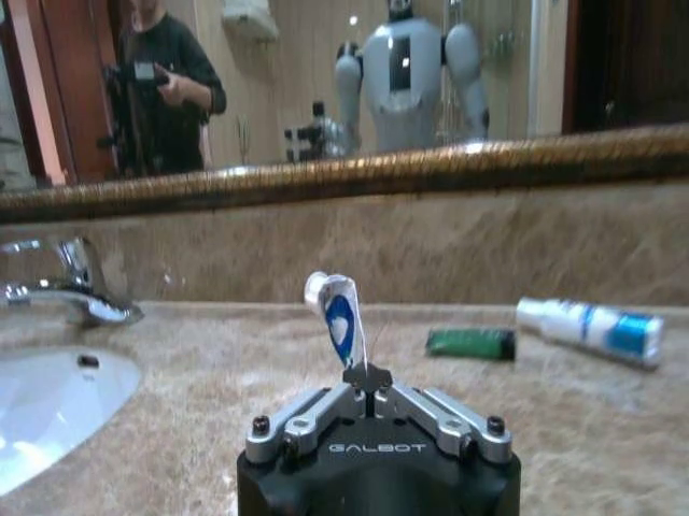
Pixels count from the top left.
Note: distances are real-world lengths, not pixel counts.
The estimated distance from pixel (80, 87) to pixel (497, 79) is 2654 mm.
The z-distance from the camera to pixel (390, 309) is 542 mm.
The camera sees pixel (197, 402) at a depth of 386 mm.
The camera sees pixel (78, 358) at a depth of 550 mm.
